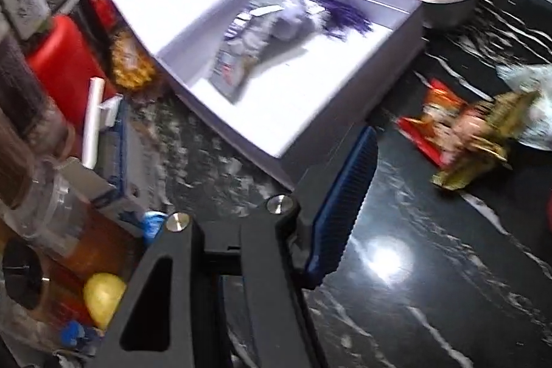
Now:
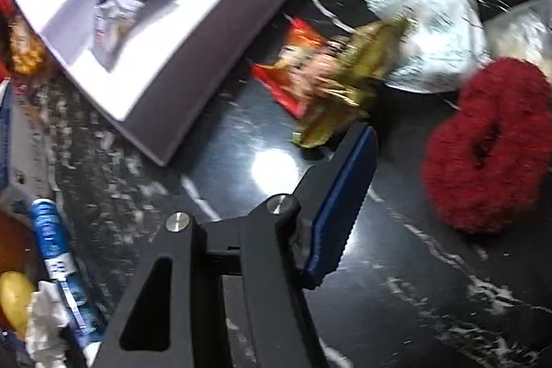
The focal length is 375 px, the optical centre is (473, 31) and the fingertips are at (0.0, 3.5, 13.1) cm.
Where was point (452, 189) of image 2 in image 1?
out of view
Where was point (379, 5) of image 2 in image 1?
[509, 75]
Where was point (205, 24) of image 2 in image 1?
[353, 80]
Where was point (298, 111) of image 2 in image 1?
[441, 159]
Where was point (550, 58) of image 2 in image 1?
out of view
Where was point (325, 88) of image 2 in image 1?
[477, 144]
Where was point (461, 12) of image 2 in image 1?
out of view
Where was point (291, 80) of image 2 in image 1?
[436, 133]
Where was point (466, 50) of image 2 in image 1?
out of view
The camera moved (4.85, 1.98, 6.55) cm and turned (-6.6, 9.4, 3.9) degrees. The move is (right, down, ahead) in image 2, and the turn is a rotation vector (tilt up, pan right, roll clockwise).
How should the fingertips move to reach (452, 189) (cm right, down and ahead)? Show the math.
In image 1: out of view, so can't triangulate
Depth by eye ≈ 17.8 cm
Right of the camera ≈ -1.1 cm
Down from the camera ≈ 8.0 cm
From the fingertips = (right, down, depth) − fingertips = (-1.1, 8.0, 17.8) − (0.0, 3.5, 13.1) = (-1.1, 4.5, 4.7) cm
If I closed now, would that point be between the fingertips? no
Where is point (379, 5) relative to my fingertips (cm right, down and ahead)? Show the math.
In image 1: (509, 75)
Lens distortion: small
Corrected for the turn = (509, 75) rotated by (6.6, -9.4, -3.9) degrees = (449, 31)
Shift in x = 449 − 379 = 70 px
Pixels from centre = 449 − 473 = -24 px
Depth = (focal length × move right − pixels from centre × move ahead) ÷ shift = (375 × 4.85 − (-24) × 6.55) ÷ 70 = (1818.75 − (-157.2)) ÷ 70 = 1975.95 ÷ 70 = 28.2 cm
Right of the camera ≈ -7.3 cm
Down from the camera ≈ -2.0 cm
From the fingertips = (right, down, depth) − fingertips = (-7.3, -2.0, 28.2) − (0.0, 3.5, 13.1) = (-7.3, -5.5, 15.1) cm
If I closed now, would that point be between the fingertips? no
